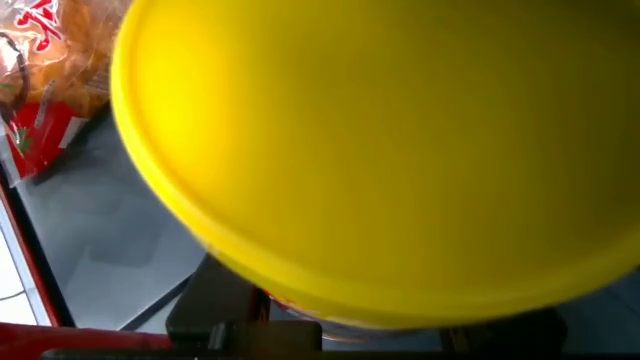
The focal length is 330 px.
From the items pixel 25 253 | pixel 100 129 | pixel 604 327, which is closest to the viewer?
pixel 604 327

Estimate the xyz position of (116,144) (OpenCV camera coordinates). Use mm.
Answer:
(-183, -34, 295)

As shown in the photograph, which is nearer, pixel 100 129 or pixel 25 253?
pixel 25 253

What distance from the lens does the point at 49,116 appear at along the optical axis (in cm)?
27.5

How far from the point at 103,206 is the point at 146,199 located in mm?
34

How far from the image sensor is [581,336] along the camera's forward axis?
206mm

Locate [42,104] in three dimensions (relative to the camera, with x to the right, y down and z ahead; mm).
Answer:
(-227, -64, 269)

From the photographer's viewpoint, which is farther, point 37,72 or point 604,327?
point 37,72

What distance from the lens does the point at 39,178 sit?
280 millimetres

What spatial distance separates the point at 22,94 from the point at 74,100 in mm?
33

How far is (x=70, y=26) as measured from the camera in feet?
0.804

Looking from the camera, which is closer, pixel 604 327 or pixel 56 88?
pixel 604 327

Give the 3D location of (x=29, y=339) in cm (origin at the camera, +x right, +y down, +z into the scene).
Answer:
(-10.2, 5.5, 11.6)

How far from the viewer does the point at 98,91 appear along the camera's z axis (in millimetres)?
290

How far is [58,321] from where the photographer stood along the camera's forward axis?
228 mm

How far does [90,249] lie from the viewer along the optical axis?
0.248 metres

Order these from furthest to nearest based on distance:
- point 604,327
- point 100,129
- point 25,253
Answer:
point 100,129 → point 25,253 → point 604,327

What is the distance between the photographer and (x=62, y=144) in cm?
28.9

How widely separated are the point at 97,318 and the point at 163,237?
65mm

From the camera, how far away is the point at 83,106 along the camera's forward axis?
0.290m

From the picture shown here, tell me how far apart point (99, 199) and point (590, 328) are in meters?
0.363

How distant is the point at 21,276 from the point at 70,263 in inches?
1.54
